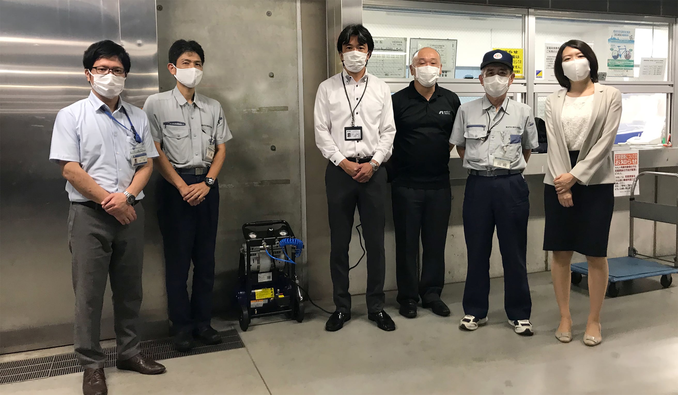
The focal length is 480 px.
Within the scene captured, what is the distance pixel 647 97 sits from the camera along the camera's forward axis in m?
5.25

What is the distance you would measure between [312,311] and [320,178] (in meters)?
1.10

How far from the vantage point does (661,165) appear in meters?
4.84

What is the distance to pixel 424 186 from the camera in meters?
3.58

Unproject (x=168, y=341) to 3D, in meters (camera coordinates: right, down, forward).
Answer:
(-1.18, 1.00, 3.31)

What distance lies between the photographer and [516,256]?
3.25 metres

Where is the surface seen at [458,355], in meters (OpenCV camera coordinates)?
(0.74, 0.97, 2.94)

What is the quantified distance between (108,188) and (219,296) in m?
1.53

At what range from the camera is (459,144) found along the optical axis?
3.51 metres

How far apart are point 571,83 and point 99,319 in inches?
126

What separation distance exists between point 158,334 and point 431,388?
1970 millimetres

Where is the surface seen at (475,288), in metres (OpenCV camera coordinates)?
(0.97, 0.65, 3.37)

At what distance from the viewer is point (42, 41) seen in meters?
3.03

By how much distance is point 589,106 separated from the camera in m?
2.97

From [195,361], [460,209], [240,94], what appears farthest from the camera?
[460,209]

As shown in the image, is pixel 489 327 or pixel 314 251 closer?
pixel 489 327

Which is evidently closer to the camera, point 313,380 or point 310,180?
point 313,380

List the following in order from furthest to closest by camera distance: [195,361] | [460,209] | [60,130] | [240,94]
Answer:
1. [460,209]
2. [240,94]
3. [195,361]
4. [60,130]

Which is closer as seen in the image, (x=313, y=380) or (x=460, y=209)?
(x=313, y=380)

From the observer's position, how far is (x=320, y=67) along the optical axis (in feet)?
13.1

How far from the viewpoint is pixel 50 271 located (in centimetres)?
315

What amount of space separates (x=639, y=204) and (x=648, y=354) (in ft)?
6.77

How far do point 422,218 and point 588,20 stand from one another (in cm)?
297
